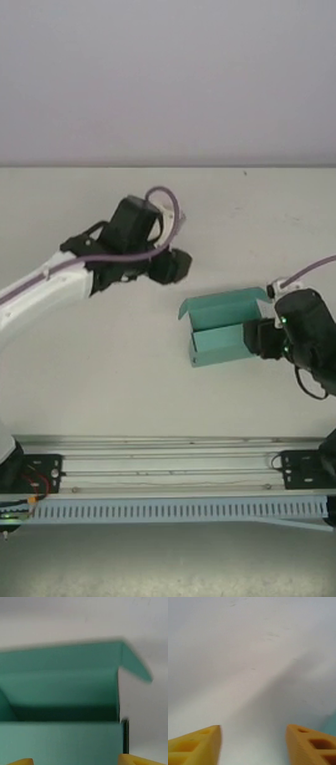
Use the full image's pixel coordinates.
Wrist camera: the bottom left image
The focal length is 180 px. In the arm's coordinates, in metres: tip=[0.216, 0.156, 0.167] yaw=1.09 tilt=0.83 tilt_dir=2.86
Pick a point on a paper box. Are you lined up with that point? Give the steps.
Paper box: pixel (46, 741)
Where the gripper would land, going straight down: (86, 763)
Gap right in the image ≈ -0.034 m
Gap up in the image ≈ 0.017 m
Image right, in the arm's axes = (cos(yaw), sin(yaw)) = (cos(1.09), sin(1.09)) = (0.462, 0.887)
Image up, in the arm's axes = (-sin(yaw), cos(yaw)) = (-0.887, 0.462)
Move = gap right * image right + gap up * image up = -0.034 * (0.462, 0.887) + 0.017 * (-0.887, 0.462) = (-0.031, -0.022) m
New position = tip + move = (0.216, 0.156) + (-0.031, -0.022) = (0.185, 0.134) m
Distance to move = sqrt((-0.031)^2 + (-0.022)^2) = 0.038 m
Lined up (within 0.02 m)? 0.038 >= 0.02, so no
